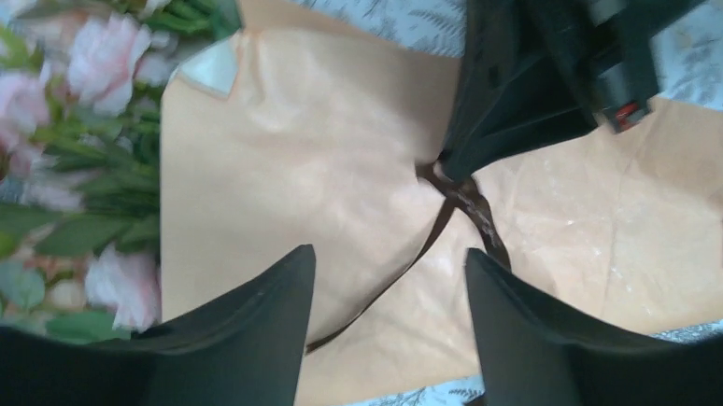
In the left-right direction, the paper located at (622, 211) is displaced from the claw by 145 mm right.
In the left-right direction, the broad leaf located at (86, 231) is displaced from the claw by 168 mm left.
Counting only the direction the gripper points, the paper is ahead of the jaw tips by 78 mm.
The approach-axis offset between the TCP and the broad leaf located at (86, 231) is 46 mm.
